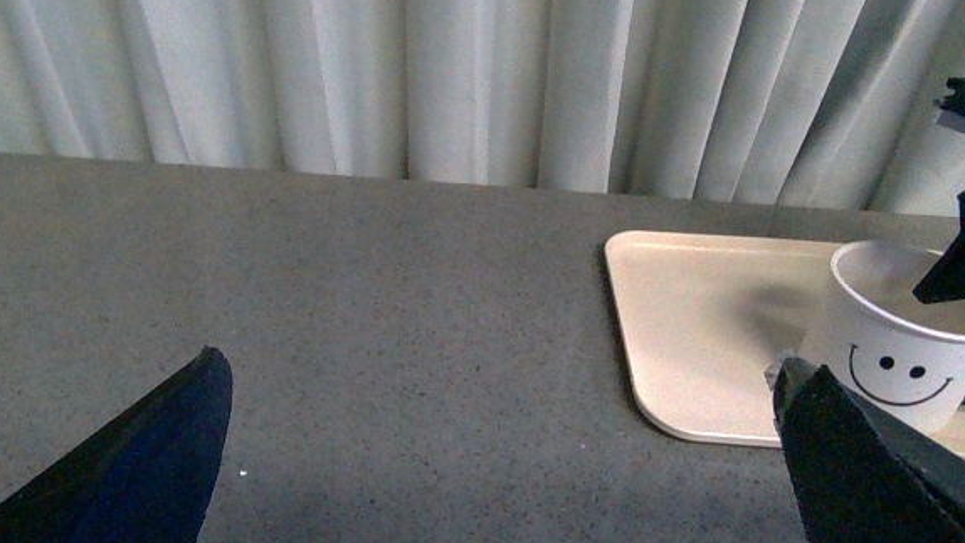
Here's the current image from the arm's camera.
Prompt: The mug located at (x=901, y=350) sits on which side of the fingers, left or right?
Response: right

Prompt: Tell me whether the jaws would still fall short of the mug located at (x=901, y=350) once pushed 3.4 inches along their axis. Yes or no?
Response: yes

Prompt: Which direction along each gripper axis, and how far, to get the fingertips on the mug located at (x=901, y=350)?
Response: right by 9.4 inches, down by 6.3 inches and forward by 7.7 inches

